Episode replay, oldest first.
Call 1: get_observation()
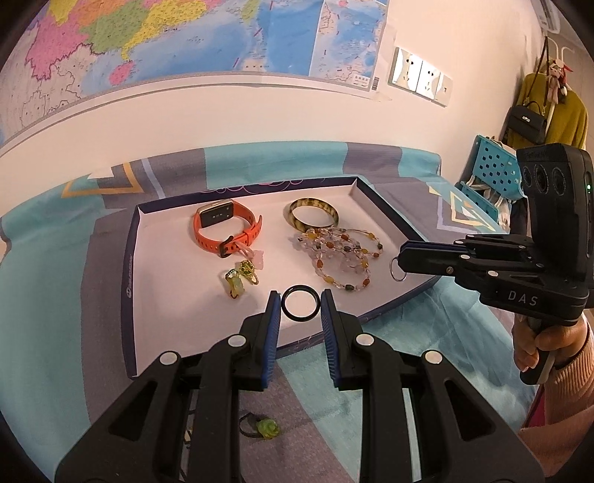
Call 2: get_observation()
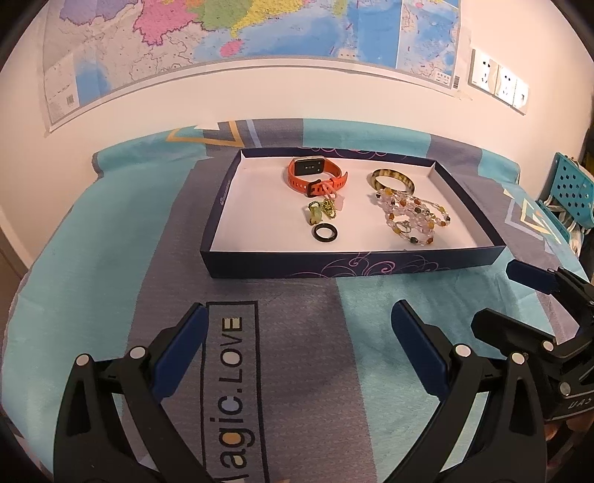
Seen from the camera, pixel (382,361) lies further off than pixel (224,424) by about 35 millimetres.
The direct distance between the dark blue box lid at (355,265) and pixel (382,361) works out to 75 millimetres.
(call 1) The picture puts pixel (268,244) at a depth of 233 millimetres.
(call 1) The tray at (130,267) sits 157 millimetres from the camera.
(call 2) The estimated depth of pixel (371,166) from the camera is 301 millimetres.
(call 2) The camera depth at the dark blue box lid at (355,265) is 171 millimetres.
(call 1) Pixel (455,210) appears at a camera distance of 377 millimetres.
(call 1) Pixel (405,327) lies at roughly 185 millimetres from the camera.
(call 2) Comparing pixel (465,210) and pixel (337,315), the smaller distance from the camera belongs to pixel (337,315).
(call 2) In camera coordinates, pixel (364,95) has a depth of 326 millimetres.
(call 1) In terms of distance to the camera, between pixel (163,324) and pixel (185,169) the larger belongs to pixel (185,169).
